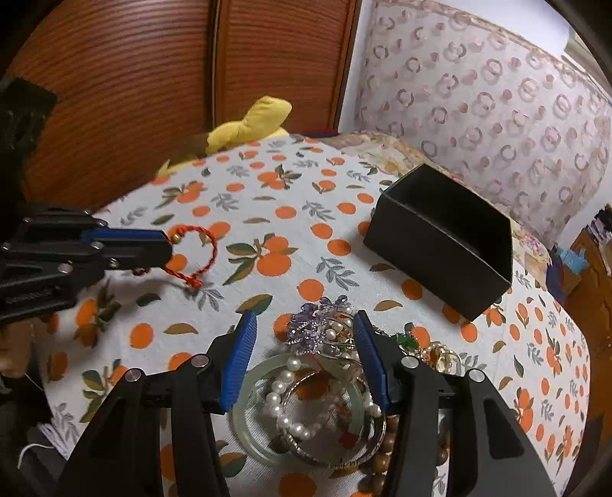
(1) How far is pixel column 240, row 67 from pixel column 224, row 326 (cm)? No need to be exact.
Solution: 84 centimeters
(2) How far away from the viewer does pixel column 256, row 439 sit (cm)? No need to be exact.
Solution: Estimated at 10 centimeters.
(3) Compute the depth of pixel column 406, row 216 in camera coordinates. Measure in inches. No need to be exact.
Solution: Estimated at 6 inches.
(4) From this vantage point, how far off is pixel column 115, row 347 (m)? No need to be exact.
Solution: Somewhere near 0.12 meters.
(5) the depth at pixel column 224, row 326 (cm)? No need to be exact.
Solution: It's roughly 15 centimeters from the lens.
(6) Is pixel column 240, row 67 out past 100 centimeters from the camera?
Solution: No.
